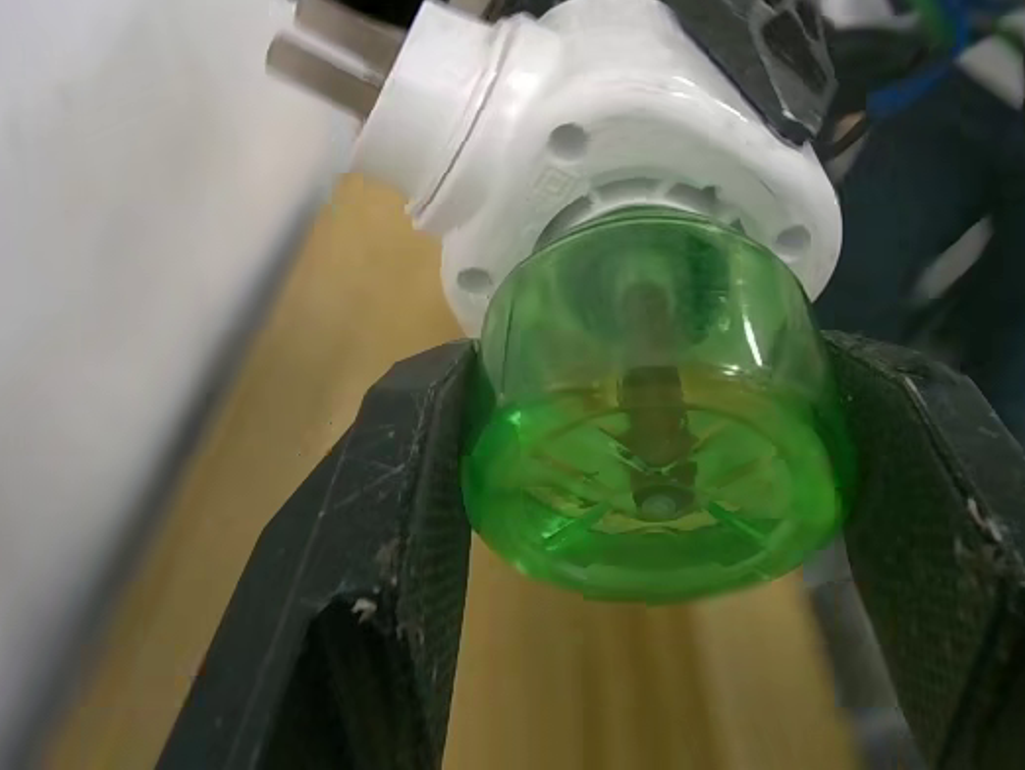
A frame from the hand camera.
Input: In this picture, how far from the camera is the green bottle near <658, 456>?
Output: ~8.2 cm
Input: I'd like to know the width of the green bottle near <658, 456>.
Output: ~4.0 cm
